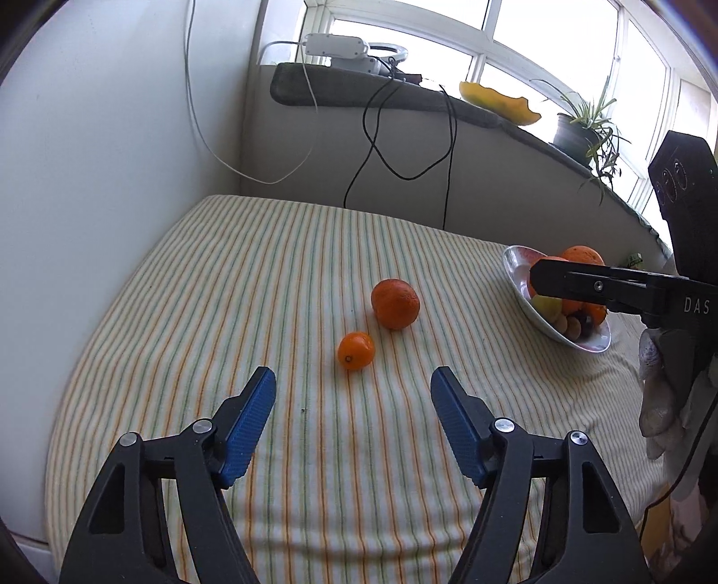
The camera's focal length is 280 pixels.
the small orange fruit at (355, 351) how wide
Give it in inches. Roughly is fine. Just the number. 1
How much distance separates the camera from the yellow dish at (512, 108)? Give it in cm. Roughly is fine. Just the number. 37
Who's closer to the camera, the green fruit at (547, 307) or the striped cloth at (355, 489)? striped cloth
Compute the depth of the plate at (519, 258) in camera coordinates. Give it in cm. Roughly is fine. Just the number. 30
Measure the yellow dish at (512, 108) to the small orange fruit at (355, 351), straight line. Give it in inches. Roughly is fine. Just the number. 21
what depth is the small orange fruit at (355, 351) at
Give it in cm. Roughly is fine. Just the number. 17
